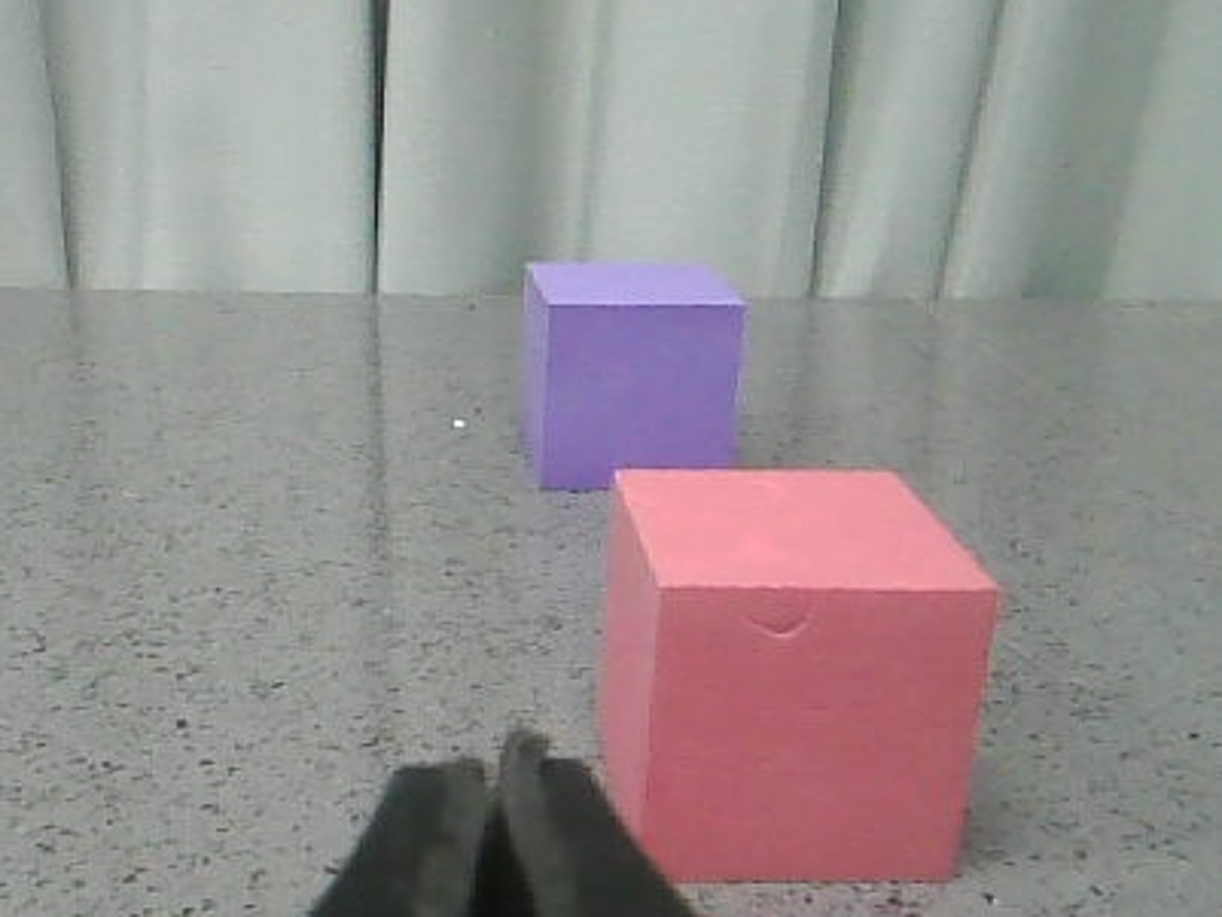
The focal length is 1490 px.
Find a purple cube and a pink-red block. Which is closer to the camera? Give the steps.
Purple cube: at (629, 339), depth ≈ 45.4 cm
Pink-red block: at (799, 619), depth ≈ 25.8 cm
Compare the depths: 25.8 < 45.4
Closer: pink-red block
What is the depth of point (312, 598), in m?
0.390
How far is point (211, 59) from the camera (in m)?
0.674
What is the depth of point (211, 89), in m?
0.679
